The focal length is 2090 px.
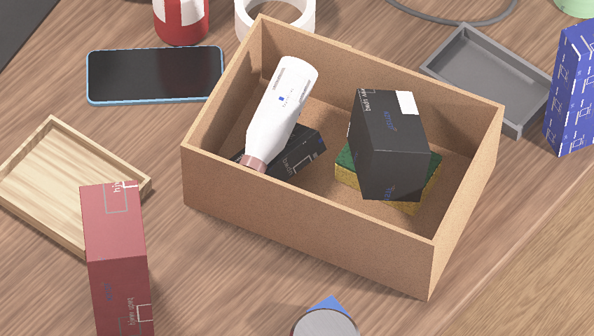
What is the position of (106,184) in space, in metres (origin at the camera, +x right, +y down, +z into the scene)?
(-0.198, 0.017, 2.182)

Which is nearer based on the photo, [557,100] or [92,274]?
[92,274]

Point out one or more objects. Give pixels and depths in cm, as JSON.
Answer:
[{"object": "bottle", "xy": [278, 112], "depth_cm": 231.4}]

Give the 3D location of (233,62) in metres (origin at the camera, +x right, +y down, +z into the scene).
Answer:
(-0.071, -0.118, 2.336)

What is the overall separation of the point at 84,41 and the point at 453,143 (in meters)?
0.461

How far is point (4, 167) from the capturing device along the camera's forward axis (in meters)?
2.374

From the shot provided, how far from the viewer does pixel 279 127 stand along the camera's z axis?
2311mm

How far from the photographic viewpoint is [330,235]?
228.6cm

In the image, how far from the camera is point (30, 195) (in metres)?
2.375

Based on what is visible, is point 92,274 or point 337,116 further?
point 337,116

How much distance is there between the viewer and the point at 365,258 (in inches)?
90.26

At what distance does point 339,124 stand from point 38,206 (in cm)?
36.1

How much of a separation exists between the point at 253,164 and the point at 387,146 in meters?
0.157

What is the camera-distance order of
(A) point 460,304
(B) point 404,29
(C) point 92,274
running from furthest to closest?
(B) point 404,29
(A) point 460,304
(C) point 92,274

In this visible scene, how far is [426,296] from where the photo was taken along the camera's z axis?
2.299 metres

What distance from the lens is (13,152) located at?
238.4cm

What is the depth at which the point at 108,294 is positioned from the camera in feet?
7.183

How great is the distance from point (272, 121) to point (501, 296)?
1.038 metres
